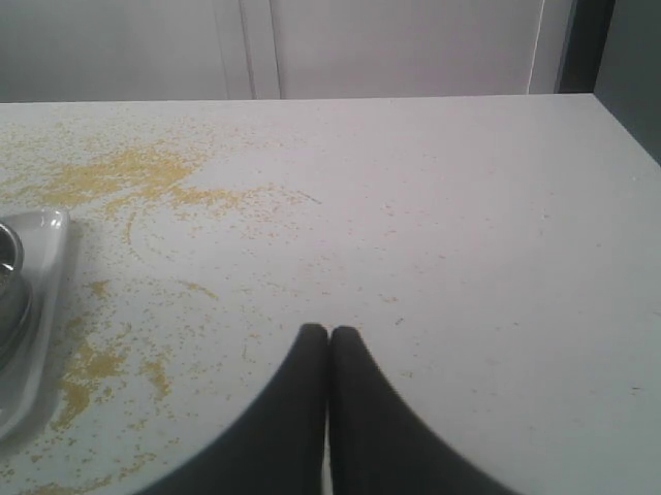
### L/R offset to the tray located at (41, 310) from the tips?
Left: 211 mm

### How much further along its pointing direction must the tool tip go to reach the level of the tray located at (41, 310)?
238 mm

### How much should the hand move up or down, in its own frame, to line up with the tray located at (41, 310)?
Down: 122 mm

